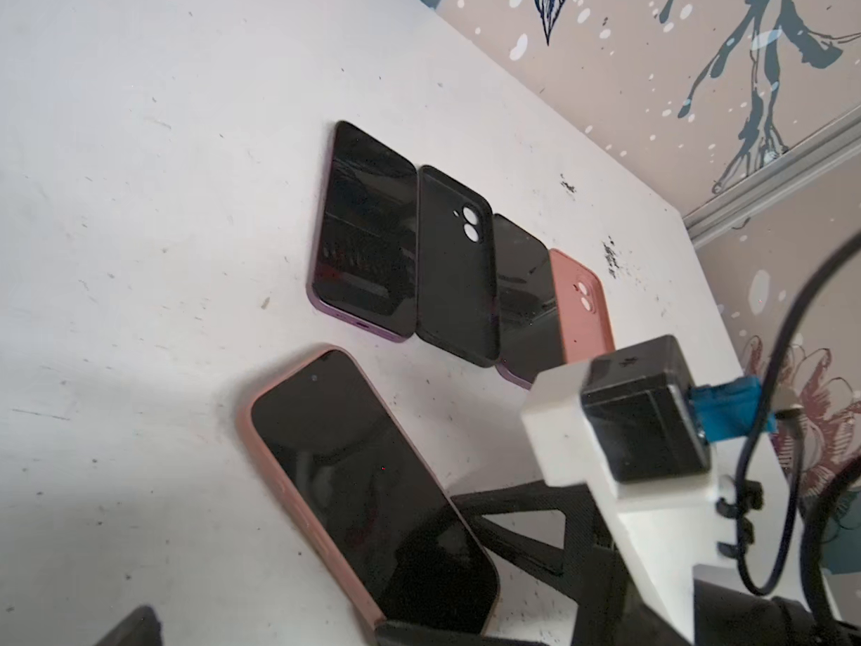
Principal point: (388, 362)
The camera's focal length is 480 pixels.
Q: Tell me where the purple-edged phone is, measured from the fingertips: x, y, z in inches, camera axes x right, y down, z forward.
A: (-0.6, -3.4, 7.2)
